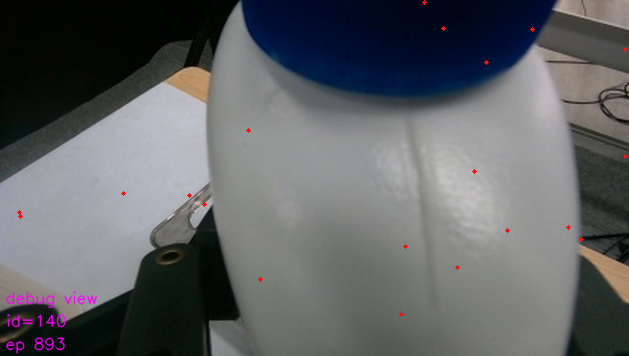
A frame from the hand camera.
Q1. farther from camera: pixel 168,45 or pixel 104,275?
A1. Pixel 168,45

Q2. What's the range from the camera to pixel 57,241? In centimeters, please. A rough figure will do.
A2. 34 cm

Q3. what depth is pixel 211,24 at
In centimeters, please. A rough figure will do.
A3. 138 cm

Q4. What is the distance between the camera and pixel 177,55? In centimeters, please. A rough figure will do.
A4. 156 cm

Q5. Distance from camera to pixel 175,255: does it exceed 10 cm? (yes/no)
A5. No

